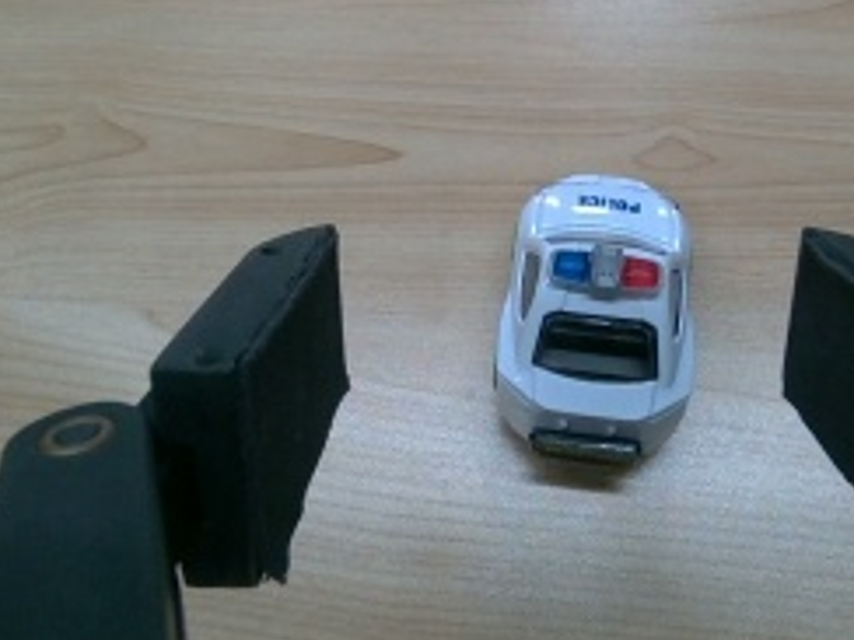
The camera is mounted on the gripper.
**Question:** Measured side to side, is the white toy police car @ [593, 333] larger than 2.1 inches? True or false?
**Answer:** false

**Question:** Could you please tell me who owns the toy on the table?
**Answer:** I'm sorry, but I can't tell who owns it from the photo.

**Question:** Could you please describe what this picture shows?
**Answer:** A white toy police car with a blue and red light bar sits on a light wood-grain surface between the two black jaws of a gripper.

